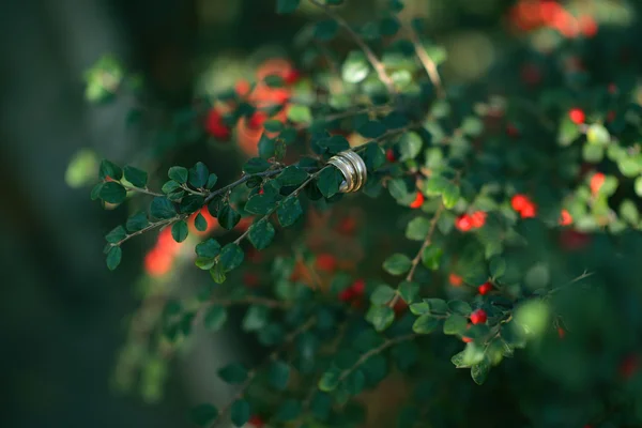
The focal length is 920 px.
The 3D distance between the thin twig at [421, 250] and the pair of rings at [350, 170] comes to 3.1 in.
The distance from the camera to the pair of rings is 17.5 in.
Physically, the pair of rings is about 0.8 in in length.
